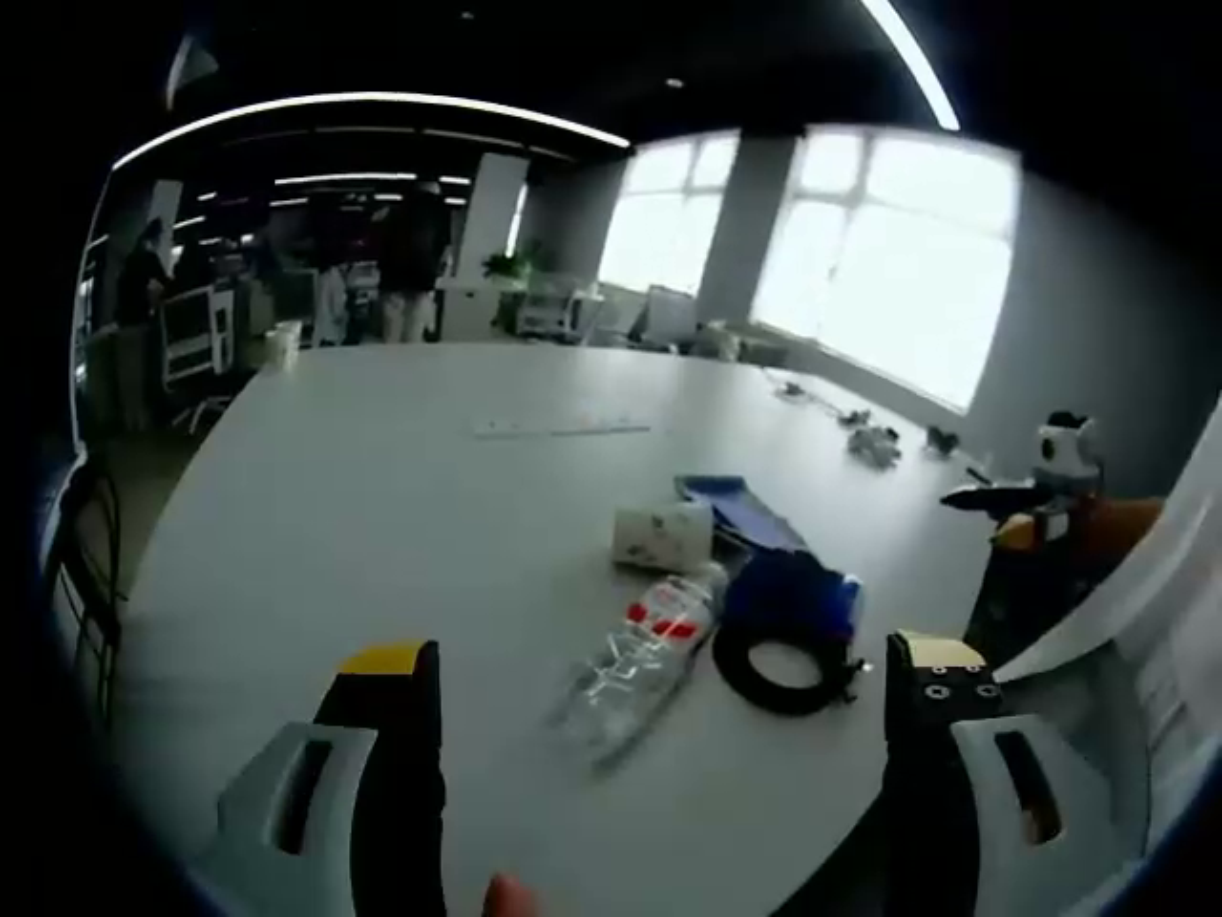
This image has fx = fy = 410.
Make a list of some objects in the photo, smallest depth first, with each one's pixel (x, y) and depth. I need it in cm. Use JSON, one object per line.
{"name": "clear plastic bottle", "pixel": [610, 700], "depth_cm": 19.6}
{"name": "black ring", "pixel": [732, 644], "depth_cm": 29.1}
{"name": "blue plastic object", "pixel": [776, 589], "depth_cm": 32.8}
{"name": "white paper cup", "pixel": [676, 537], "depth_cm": 33.4}
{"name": "blue plastic object", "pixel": [739, 512], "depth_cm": 47.2}
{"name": "office chair", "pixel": [669, 323], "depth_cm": 247.5}
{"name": "office chair", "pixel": [547, 306], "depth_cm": 310.2}
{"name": "green potted plant", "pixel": [499, 266], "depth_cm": 311.5}

